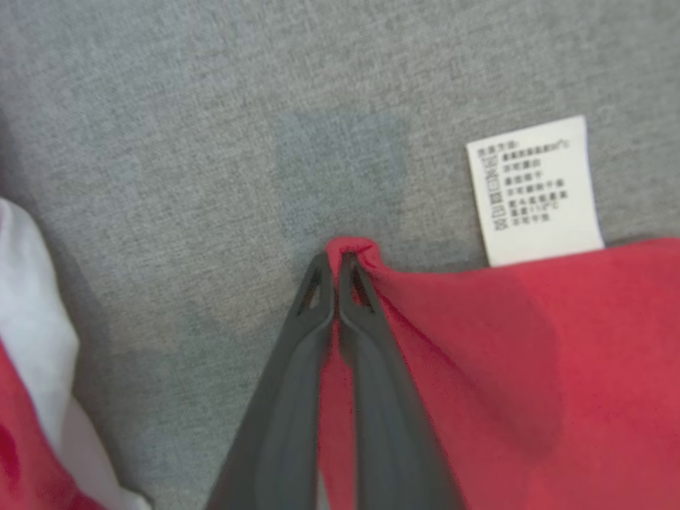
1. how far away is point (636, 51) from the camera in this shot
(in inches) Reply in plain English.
In this image, the depth of point (636, 51) is roughly 3.1 in.
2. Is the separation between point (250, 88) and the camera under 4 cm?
No
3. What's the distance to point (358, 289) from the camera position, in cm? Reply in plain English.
The estimated depth of point (358, 289) from the camera is 8.8 cm.
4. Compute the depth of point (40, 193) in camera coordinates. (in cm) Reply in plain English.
Point (40, 193) is at a depth of 9.2 cm.
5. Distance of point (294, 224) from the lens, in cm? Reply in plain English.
Seen from the camera, point (294, 224) lies at a depth of 9.1 cm.
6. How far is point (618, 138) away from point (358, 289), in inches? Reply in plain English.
As the crow flies, point (618, 138) to point (358, 289) is 2.8 in.
